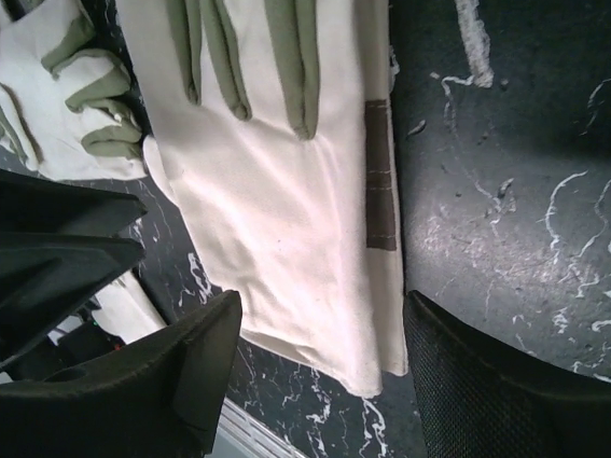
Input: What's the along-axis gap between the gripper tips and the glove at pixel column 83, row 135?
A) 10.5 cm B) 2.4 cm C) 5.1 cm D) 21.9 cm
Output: D
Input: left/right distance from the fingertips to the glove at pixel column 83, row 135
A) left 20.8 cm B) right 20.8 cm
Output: A
